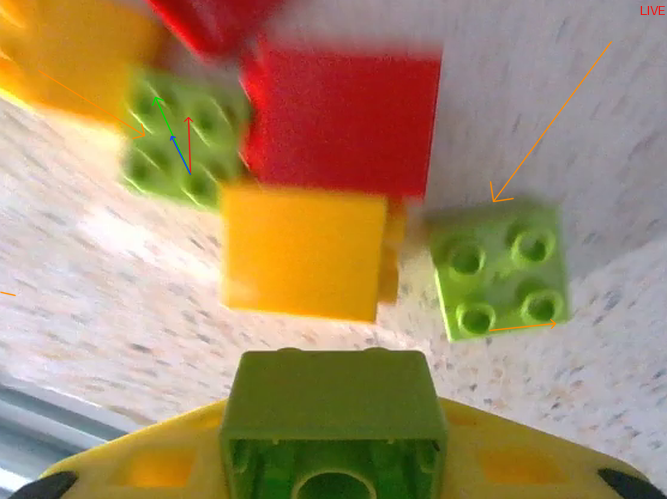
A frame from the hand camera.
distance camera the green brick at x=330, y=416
7.0 centimetres.
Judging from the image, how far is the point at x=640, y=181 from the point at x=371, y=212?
7.9 centimetres.
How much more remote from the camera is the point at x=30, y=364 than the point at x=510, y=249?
4.9 centimetres.
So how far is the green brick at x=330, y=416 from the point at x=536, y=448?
3.1 centimetres.
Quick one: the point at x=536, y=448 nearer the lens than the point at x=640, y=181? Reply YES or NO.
YES.
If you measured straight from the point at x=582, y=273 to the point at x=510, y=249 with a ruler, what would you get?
3.4 centimetres.
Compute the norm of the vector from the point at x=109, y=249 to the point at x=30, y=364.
5.8 centimetres.
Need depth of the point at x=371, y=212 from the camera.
10.5 centimetres.
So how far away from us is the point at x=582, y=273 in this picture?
13.6 centimetres.
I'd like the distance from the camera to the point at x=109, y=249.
15.1 centimetres.
